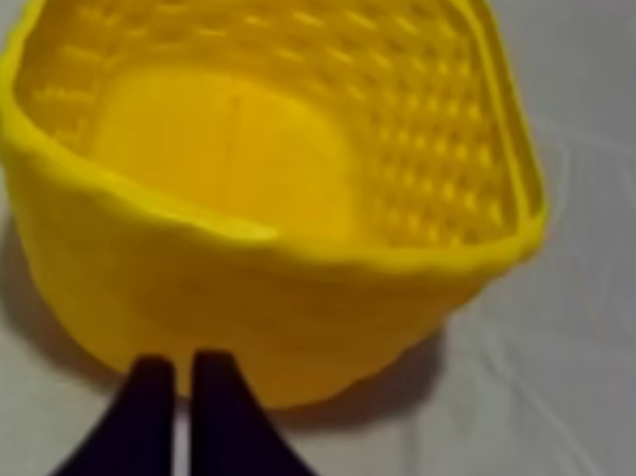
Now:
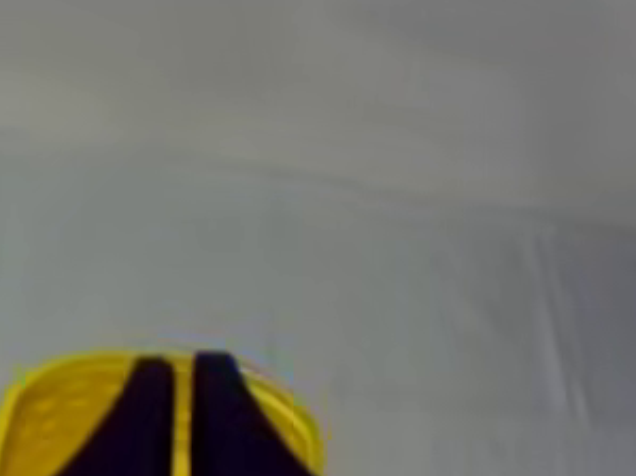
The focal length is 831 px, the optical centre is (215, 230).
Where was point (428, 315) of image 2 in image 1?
[542, 50]
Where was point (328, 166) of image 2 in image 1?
out of view
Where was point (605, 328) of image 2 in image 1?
out of view
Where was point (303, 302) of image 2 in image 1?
hidden
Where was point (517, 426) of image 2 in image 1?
out of view
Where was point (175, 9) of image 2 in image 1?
out of view
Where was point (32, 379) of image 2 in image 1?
out of view
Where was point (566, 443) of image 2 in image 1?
out of view
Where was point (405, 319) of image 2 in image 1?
[518, 47]
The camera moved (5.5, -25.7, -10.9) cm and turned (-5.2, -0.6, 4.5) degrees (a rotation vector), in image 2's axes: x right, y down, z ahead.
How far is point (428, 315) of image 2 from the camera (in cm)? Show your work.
In image 1: (542, 50)
Lens distortion: too large to triangulate
Estimated depth ≈ 62.8 cm
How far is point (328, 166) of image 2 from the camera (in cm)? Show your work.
In image 1: out of view, so can't triangulate
Estimated depth ≈ 68.1 cm
